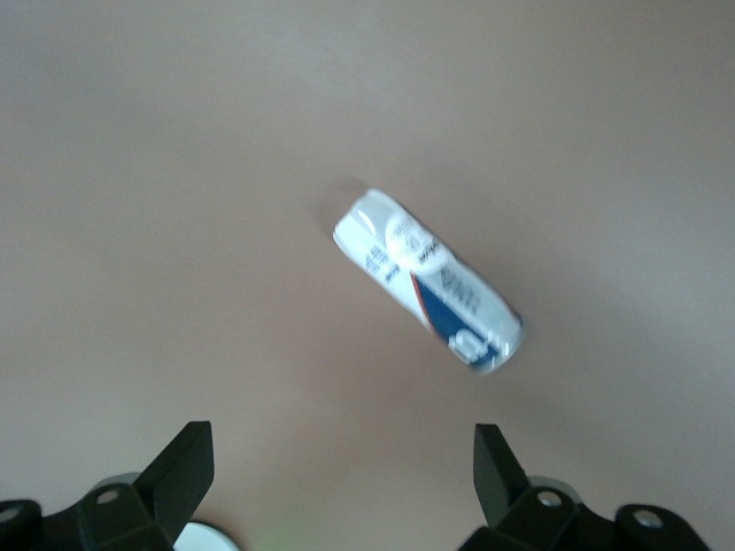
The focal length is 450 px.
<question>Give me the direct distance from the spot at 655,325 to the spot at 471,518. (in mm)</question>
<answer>331</answer>
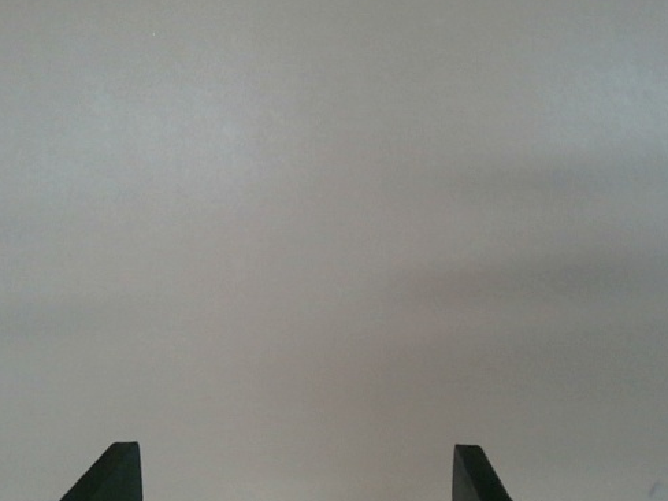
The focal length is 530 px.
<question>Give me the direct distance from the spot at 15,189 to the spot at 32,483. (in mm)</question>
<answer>333</answer>
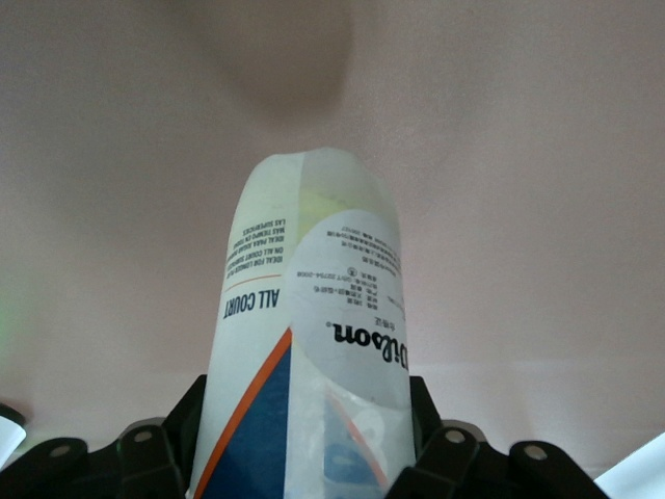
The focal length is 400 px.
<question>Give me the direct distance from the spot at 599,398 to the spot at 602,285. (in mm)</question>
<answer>266</answer>
